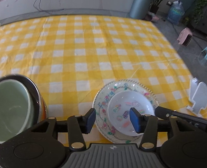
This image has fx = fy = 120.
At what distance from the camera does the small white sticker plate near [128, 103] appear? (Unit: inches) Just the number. 9.3
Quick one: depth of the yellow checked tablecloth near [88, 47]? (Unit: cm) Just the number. 33.6
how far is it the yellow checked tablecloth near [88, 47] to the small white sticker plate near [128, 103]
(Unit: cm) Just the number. 20.0
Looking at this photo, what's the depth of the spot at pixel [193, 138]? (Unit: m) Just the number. 0.054
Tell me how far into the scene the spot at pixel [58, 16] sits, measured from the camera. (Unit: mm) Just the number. 424
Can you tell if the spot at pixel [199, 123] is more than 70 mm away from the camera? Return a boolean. true
